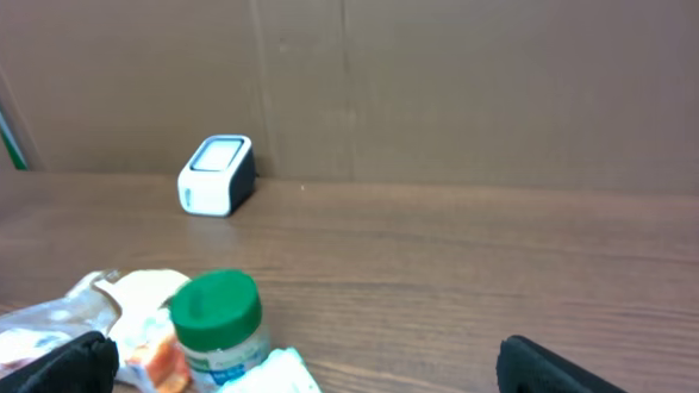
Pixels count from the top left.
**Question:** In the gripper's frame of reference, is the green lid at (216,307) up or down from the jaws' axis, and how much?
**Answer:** Down: 0.104 metres.

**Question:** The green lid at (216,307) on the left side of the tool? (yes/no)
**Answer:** Yes.

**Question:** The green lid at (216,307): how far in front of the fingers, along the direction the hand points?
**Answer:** 0.149 metres.

